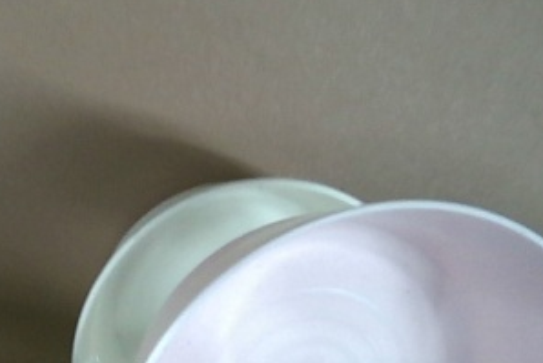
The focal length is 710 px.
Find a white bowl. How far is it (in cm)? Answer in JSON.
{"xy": [192, 225], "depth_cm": 24.1}
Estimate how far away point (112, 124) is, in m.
0.241
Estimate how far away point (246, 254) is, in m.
0.161
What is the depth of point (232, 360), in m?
0.196
